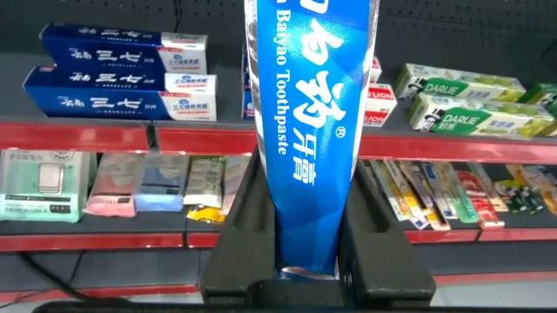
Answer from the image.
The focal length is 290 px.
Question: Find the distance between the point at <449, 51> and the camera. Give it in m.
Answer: ~0.677 metres.

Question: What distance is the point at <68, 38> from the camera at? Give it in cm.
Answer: ~41.8 centimetres.

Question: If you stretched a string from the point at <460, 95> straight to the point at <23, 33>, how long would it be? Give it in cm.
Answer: ~78.1 centimetres.

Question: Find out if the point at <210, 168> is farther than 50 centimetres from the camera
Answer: Yes.

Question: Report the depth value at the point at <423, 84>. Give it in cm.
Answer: ~49.3 centimetres.

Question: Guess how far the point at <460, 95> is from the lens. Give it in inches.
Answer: ~20.3 inches.

